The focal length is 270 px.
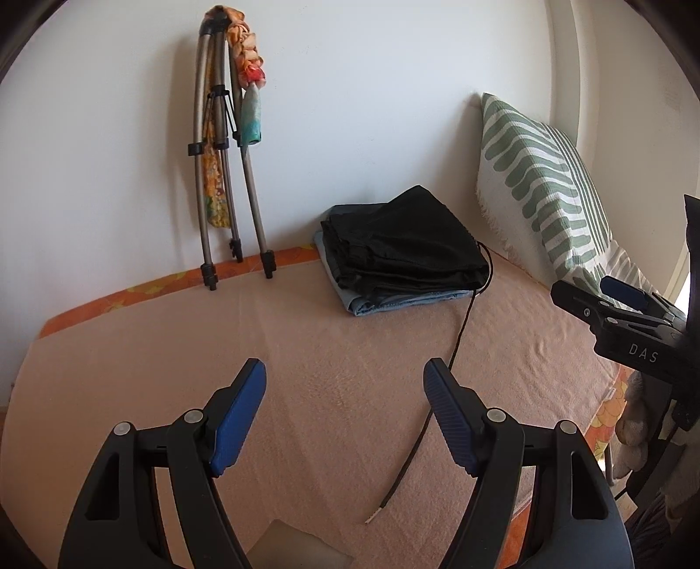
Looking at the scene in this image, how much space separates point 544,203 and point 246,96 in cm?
64.0

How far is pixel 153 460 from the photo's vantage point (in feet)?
0.186

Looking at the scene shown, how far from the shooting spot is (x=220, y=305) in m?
0.407

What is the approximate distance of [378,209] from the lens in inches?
22.10

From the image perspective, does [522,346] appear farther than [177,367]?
Yes

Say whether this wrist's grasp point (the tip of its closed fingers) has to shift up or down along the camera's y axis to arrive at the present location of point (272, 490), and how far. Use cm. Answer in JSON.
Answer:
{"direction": "down", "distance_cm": 14.4}

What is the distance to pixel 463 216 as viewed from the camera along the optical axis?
2.452 feet

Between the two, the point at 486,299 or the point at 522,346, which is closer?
the point at 522,346

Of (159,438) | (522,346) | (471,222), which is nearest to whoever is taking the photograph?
(159,438)

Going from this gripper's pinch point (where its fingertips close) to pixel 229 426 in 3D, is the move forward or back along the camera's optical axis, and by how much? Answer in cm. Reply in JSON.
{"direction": "back", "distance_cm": 5.9}

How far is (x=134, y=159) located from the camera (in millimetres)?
337

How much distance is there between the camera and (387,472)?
0.676ft

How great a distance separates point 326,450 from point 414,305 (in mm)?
262

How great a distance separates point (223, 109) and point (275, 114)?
124mm

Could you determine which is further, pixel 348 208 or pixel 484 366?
pixel 348 208

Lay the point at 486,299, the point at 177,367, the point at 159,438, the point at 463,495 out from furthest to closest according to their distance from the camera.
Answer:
1. the point at 486,299
2. the point at 177,367
3. the point at 463,495
4. the point at 159,438

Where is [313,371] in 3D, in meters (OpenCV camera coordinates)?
(-0.038, 0.095, 0.307)

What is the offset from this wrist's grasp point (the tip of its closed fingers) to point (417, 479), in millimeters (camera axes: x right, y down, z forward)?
(67, 139, 68)

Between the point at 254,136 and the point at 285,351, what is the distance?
0.284 metres

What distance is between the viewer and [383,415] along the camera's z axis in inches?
10.21

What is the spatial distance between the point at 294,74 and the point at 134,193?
37.8cm

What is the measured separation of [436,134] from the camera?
1.853ft

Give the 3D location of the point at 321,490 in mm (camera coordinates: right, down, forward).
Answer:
(-21, 177, 191)

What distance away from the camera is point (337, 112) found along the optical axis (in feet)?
1.501

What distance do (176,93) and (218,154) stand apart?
0.159m

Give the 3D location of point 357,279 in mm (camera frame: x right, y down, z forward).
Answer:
(17, -15, 374)

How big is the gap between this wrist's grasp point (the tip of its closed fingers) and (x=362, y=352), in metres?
0.210
